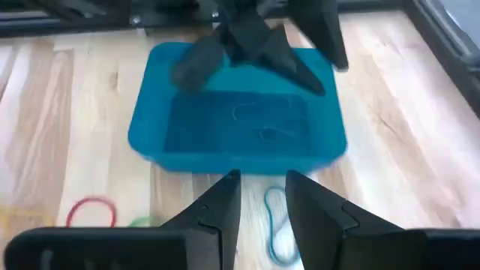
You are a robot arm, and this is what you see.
You're trying to reach the bin seen at (237, 131). Move left or right? -> Left
The bin seen at (237, 131) — how far ahead of the fingertips along the approach axis? I need it in centimetres. No need to be exact. -> Approximately 17 cm
